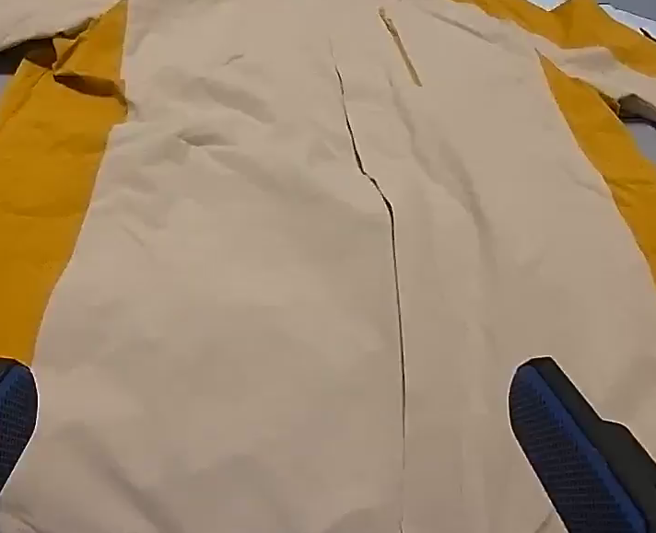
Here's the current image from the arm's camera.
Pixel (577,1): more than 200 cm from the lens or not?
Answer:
no
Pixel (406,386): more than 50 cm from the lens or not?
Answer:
no
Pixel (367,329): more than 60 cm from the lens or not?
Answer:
no
